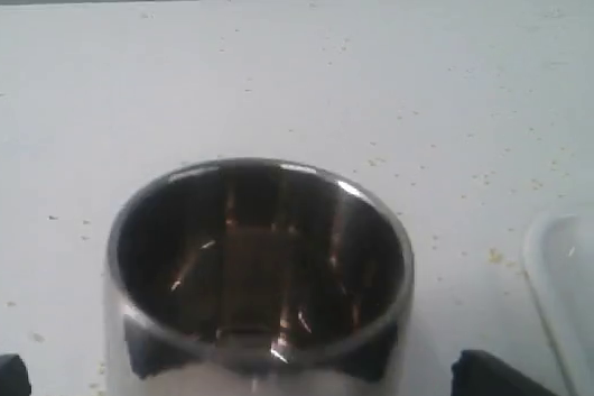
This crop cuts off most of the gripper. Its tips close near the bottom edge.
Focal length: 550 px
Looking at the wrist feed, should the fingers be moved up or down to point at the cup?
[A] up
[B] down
[A] up
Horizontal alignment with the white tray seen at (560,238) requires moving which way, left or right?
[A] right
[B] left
[A] right
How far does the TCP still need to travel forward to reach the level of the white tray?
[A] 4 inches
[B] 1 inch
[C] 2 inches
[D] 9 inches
[A] 4 inches
